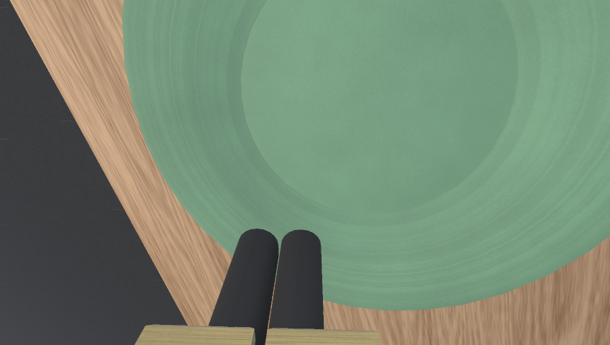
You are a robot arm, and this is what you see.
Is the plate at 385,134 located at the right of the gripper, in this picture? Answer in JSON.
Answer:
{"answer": true}
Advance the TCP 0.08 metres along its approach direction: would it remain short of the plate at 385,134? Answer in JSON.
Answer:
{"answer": false}
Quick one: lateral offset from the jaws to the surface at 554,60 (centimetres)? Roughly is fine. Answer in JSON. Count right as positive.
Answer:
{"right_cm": 9}
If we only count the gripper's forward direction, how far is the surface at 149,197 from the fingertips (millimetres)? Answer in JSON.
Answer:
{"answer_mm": 76}
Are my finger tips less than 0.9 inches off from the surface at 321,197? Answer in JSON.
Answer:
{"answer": false}
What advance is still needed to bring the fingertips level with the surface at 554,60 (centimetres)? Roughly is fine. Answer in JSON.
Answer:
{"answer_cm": 3}
